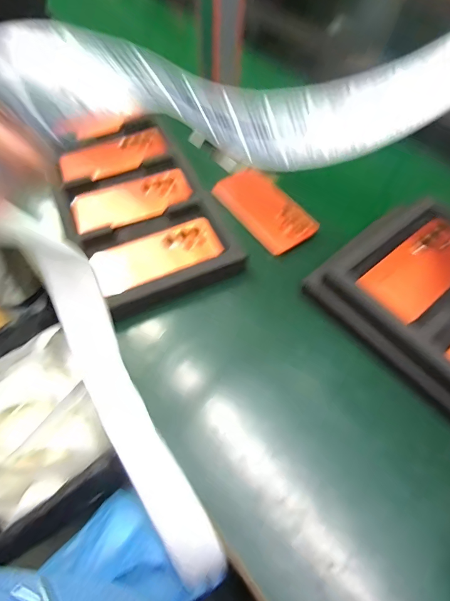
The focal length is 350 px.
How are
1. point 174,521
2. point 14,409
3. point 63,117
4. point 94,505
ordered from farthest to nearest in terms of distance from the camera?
point 14,409, point 94,505, point 174,521, point 63,117

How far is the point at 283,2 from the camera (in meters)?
1.12

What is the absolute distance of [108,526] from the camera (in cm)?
43.0

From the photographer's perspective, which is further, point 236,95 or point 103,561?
point 103,561

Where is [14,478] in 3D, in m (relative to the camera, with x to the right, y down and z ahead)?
(-0.337, 0.286, 0.563)

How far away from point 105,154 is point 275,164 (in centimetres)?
42.5

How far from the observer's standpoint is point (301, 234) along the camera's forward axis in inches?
20.51

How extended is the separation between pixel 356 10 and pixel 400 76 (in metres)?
1.37

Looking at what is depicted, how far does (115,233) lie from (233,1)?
34.2cm

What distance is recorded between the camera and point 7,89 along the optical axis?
0.560 feet

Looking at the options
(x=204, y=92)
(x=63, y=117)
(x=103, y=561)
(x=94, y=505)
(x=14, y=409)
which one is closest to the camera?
(x=63, y=117)

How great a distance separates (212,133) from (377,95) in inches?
6.11

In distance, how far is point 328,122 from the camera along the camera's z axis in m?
0.28

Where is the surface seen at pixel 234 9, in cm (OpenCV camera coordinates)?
(1.3, -38.6, 46.6)

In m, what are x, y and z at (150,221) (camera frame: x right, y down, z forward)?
(-0.110, -0.117, 0.522)

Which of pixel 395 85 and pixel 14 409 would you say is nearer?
pixel 395 85

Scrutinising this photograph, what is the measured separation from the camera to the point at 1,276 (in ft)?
3.88

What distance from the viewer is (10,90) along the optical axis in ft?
0.56

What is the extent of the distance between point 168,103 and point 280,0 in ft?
4.14

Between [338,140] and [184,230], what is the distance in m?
0.27

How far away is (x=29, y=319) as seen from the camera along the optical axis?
0.63m

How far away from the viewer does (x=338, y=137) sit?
28.2cm
